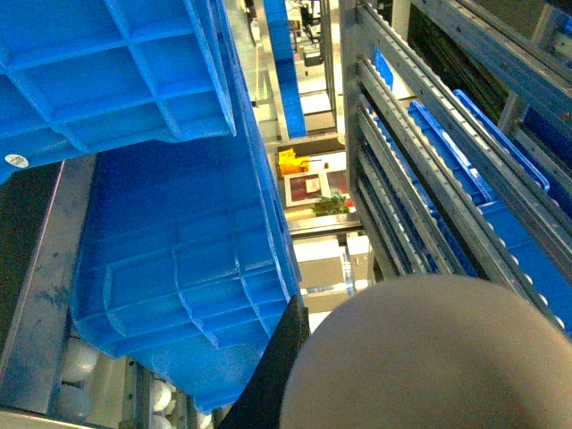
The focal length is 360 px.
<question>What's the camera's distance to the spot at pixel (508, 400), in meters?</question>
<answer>0.06m</answer>
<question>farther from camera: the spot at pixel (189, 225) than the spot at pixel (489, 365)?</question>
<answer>Yes</answer>
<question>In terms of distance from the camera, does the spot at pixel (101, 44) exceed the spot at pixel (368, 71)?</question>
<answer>No</answer>
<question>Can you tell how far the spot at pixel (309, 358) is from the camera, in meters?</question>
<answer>0.07m</answer>
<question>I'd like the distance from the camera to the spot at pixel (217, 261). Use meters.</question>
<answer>0.27m</answer>
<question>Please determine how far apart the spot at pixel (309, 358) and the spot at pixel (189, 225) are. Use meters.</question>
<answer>0.24m</answer>
